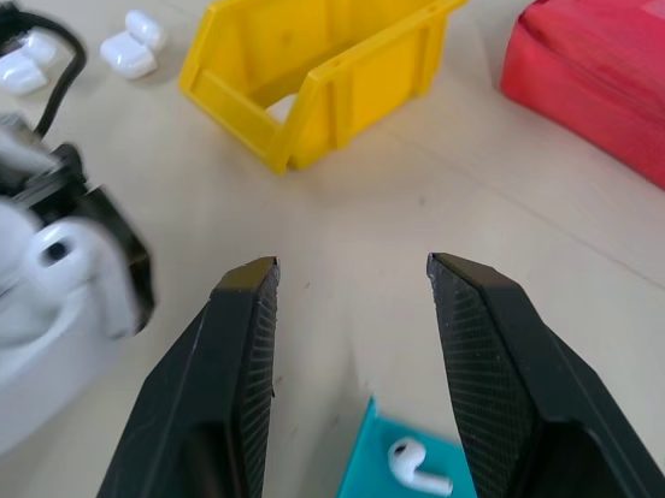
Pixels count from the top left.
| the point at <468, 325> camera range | 7.7 cm |
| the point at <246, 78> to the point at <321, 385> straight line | 25.0 cm |
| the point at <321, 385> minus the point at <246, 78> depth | -12.6 cm |
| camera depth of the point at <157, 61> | 41.3 cm |
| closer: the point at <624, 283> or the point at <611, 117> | The point at <624, 283> |
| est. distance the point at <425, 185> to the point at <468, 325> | 26.1 cm |
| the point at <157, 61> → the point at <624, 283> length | 40.1 cm |
